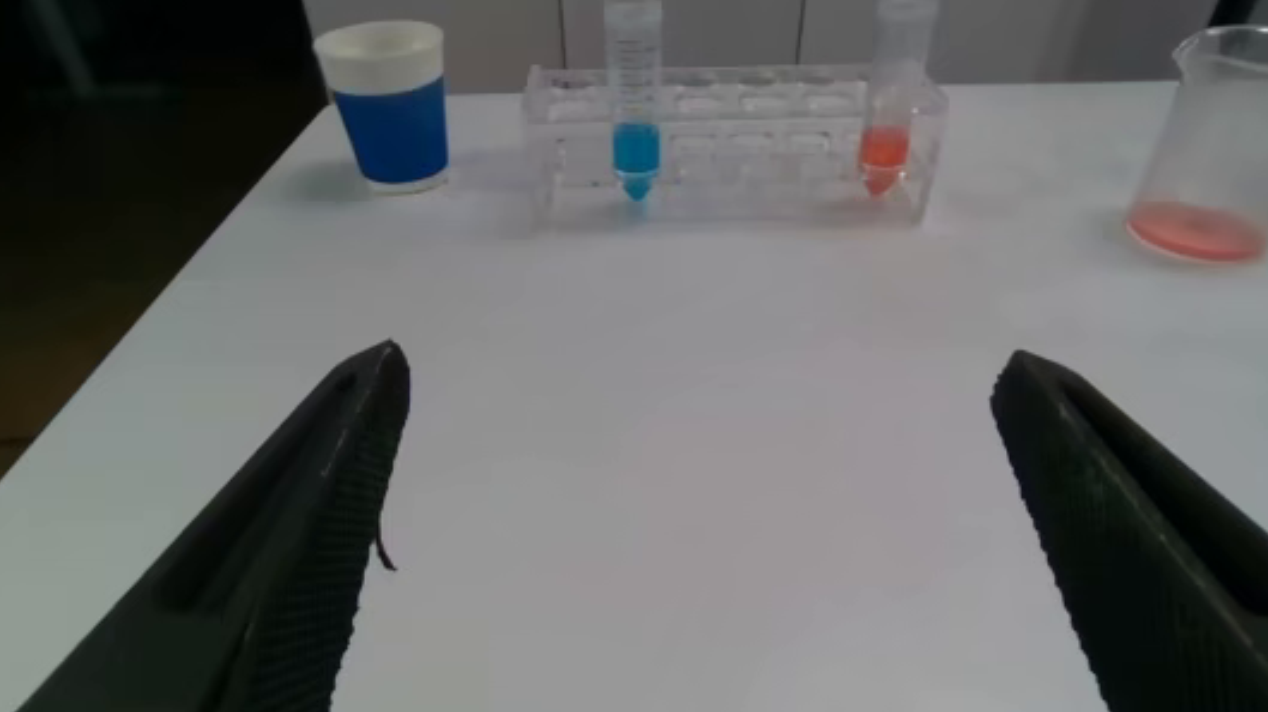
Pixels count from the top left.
will need to grip the white-and-blue paper cup, how wide is it
[centimeters] Format: JSON
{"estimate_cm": 6.4}
How long do you think the white-and-blue paper cup is? [centimeters] Format: JSON
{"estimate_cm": 10.7}
Compute the depth of the white-and-blue paper cup in camera coordinates. [centimeters] Format: JSON
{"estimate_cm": 45.0}
